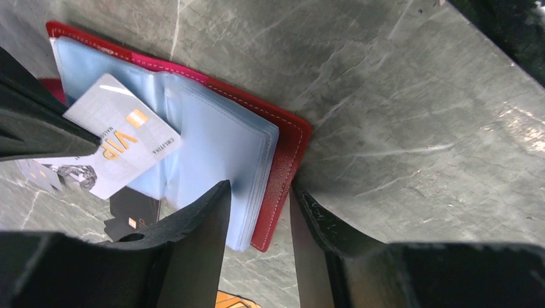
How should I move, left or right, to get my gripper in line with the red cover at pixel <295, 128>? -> right
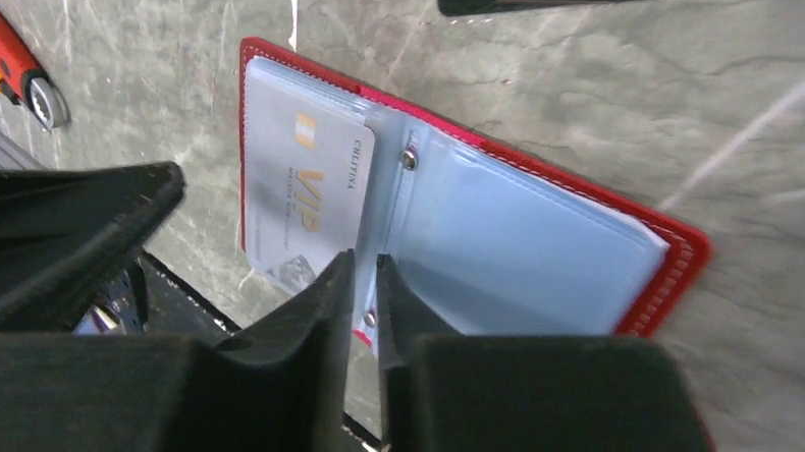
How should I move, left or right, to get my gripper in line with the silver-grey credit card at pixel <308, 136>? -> left
